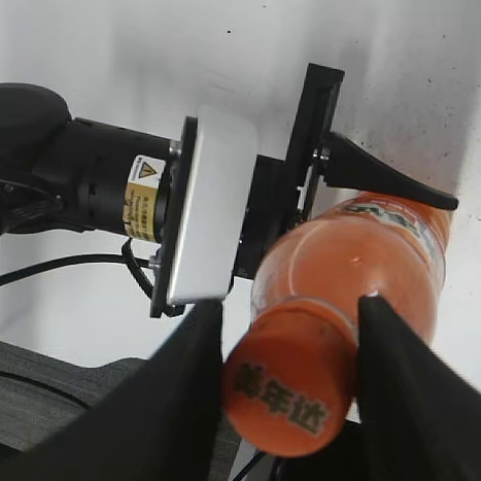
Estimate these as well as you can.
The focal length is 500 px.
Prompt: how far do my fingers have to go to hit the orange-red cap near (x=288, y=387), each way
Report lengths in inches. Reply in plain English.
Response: 0.0 inches to the left, 0.1 inches down and 0.6 inches back to reach the orange-red cap near (x=288, y=387).

